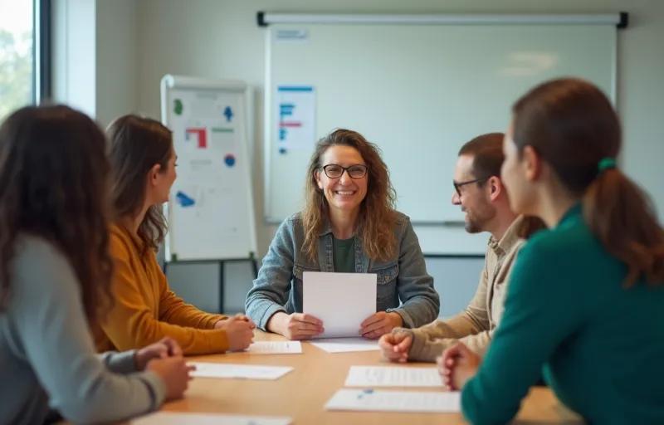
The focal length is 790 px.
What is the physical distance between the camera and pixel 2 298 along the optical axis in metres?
1.31

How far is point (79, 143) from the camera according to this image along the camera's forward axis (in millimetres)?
1401

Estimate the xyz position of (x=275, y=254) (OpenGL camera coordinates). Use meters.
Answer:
(-0.19, -0.14, -2.68)

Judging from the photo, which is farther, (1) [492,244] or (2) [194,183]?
(2) [194,183]

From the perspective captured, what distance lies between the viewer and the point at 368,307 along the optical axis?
2.32 meters

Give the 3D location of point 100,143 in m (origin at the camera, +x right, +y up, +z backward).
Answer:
(-0.43, 0.13, -1.45)

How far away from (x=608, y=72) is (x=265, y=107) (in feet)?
6.97

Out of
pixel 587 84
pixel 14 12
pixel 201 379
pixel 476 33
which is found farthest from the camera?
pixel 476 33

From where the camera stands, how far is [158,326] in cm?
198

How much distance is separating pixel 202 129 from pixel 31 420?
3.41 meters

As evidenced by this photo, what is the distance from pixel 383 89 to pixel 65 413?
3.79 metres

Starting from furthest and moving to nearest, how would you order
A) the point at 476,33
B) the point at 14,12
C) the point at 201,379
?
the point at 476,33
the point at 14,12
the point at 201,379

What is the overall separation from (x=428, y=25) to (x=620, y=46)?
118cm

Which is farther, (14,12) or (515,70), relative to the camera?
(515,70)

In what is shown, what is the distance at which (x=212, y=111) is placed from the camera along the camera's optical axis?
480 centimetres

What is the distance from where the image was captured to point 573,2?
4.84 m

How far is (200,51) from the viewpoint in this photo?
5004 millimetres

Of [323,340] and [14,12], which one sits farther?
[14,12]

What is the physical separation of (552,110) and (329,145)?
150cm

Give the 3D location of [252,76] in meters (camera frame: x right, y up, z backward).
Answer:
(-0.50, 0.86, -4.96)

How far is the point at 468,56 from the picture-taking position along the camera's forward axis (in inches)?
191

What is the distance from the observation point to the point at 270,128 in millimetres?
4926

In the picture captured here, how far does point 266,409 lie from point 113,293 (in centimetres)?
47
